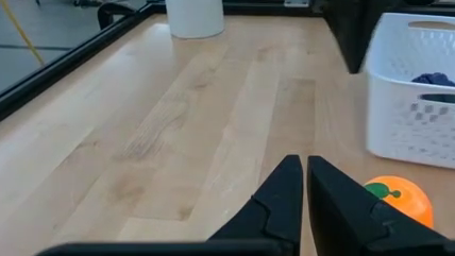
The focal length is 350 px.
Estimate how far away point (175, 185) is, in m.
0.297
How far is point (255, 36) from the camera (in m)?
0.612
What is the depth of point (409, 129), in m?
0.296
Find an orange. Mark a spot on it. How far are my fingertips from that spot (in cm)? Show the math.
Where the fingertips would meet: at (306, 173), depth ≈ 11.0 cm
Orange: at (391, 188), depth ≈ 23.2 cm
Ahead = object depth − fingertip depth = 23.2 − 11.0 = 12.2 cm
Right of the fingertips ≈ 6.9 cm
Down from the fingertips ≈ 3.2 cm
Total distance = √(ahead² + right² + down²) = √(12.2² + 6.9² + 3.2²) = 14.4 cm
